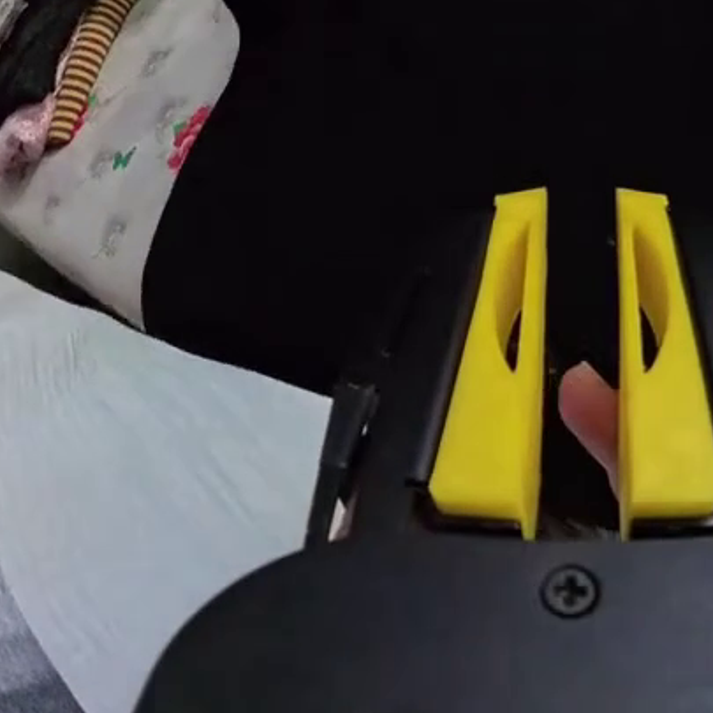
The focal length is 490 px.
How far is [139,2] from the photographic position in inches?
29.44

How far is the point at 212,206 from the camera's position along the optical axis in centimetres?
48.6

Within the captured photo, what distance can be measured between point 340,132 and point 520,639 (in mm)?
422

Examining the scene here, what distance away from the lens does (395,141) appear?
377mm

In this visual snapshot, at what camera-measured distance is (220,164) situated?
48.9 centimetres

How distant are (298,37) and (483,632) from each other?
0.536 meters

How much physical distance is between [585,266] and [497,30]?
220 millimetres

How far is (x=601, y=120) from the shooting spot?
0.955 ft

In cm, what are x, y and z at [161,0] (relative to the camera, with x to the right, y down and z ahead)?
(-39.2, -55.3, 70.5)

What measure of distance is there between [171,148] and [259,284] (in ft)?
0.896

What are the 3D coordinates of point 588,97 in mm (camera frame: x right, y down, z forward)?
(163, -187, 295)

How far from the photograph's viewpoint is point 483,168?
338 mm

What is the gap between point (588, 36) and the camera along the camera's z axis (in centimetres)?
29.5

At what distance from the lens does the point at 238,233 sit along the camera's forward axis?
463 millimetres

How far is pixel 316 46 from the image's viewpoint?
436 millimetres

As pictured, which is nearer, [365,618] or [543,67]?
[365,618]

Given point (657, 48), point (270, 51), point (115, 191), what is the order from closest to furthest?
1. point (657, 48)
2. point (270, 51)
3. point (115, 191)

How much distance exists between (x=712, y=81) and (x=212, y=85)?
0.566 metres

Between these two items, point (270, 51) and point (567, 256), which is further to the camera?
point (270, 51)

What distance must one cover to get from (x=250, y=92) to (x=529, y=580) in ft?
1.773

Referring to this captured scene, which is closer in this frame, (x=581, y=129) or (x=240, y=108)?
(x=581, y=129)

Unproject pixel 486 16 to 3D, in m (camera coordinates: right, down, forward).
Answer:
(0.095, -0.287, 0.343)

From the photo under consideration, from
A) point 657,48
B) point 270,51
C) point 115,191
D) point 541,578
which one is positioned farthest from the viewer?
point 115,191
